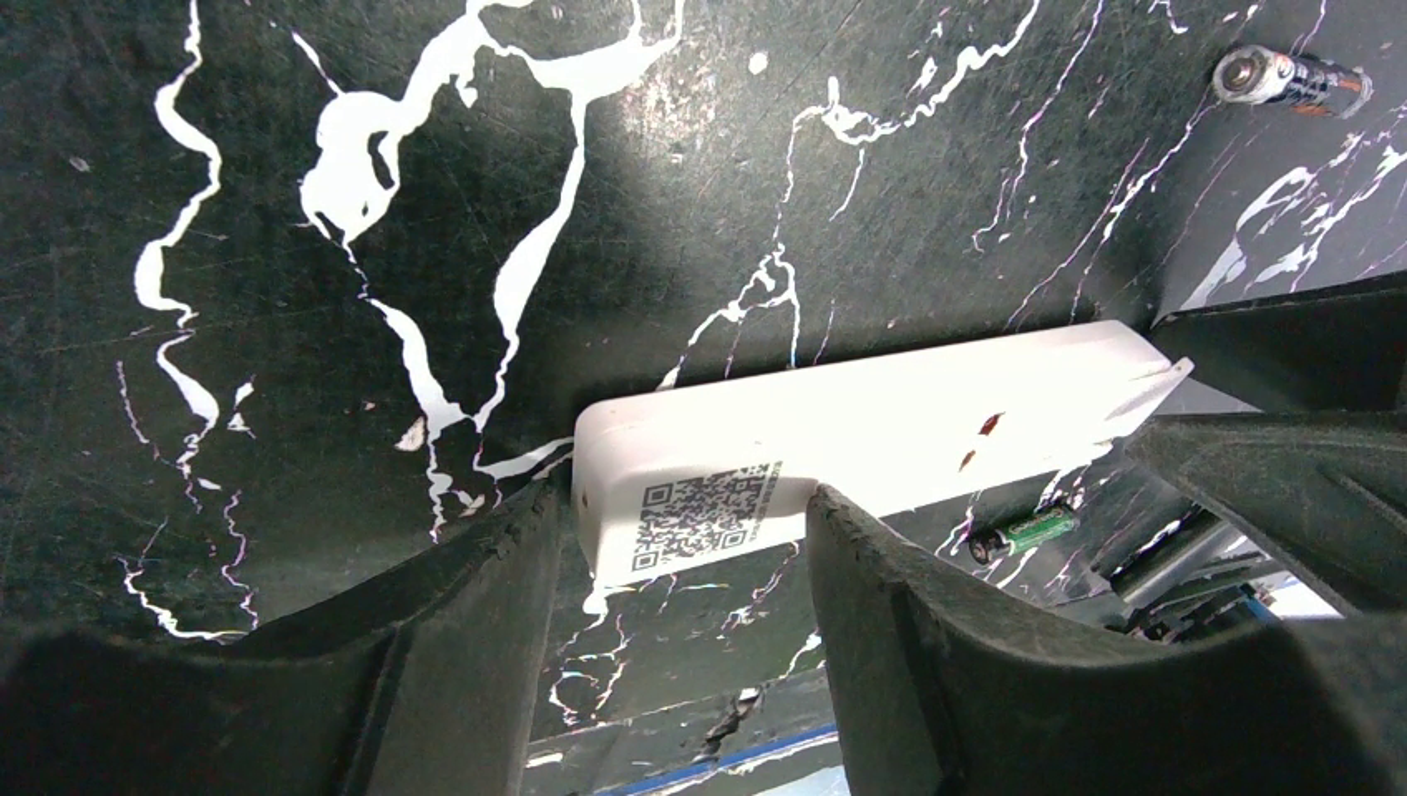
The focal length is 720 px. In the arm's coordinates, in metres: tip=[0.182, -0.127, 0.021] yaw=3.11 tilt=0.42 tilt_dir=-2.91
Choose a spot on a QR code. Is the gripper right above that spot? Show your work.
QR code: at (701, 513)
Going straight down, the gripper lands at: (679, 490)
Error right in the picture ≈ 0.000 m
Error up in the picture ≈ 0.006 m (measured in the arm's xy plane; from this camera angle, the point appears below the landing spot)
Picture right, in the arm's axes = (cos(yaw), sin(yaw)) = (cos(3.11), sin(3.11)) = (-1.000, 0.032)
Picture up, in the arm's axes = (-sin(yaw), cos(yaw)) = (-0.032, -1.000)
Move = error right × picture right + error up × picture up = 0.000 × (-1.000, 0.032) + 0.006 × (-0.032, -1.000) = (0.000, -0.006) m
New position = tip + move = (0.182, -0.127) + (0.000, -0.006) = (0.182, -0.133) m
Length of the move = √(0.000² + (-0.006)²) = 0.006 m
Lined up (within 0.02 m)? 0.006 < 0.02, so yes
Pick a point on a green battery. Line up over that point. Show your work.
Green battery: at (1052, 523)
Going straight down, the gripper lands at: (679, 490)
Error right in the picture ≈ 0.149 m
Error up in the picture ≈ -0.095 m
Picture right, in the arm's axes = (cos(yaw), sin(yaw)) = (cos(3.11), sin(3.11)) = (-1.000, 0.032)
Picture up, in the arm's axes = (-sin(yaw), cos(yaw)) = (-0.032, -1.000)
Move = error right × picture right + error up × picture up = 0.149 × (-1.000, 0.032) + (-0.095) × (-0.032, -1.000) = (-0.146, 0.100) m
New position = tip + move = (0.182, -0.127) + (-0.146, 0.100) = (0.036, -0.027) m
Length of the move = √((-0.146)² + 0.100²) = 0.177 m
Already lined up (within 0.02 m)? 0.177 ≥ 0.02, so no
